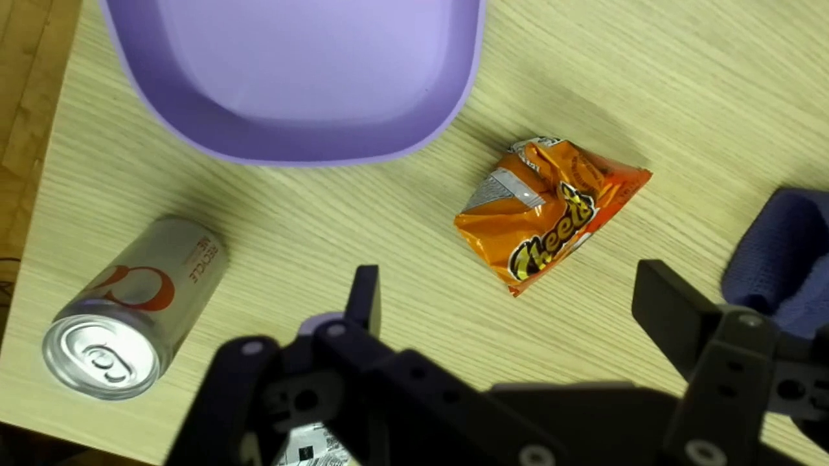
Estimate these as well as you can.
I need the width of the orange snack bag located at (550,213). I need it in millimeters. 83 millimeters wide.
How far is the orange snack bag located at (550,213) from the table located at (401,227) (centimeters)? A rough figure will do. Around 11 centimeters.
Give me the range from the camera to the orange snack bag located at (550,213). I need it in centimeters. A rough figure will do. The depth is 25 centimeters.
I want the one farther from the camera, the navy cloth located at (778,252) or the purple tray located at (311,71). My answer is the navy cloth.
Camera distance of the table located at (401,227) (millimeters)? The camera is 319 millimeters from the table located at (401,227).
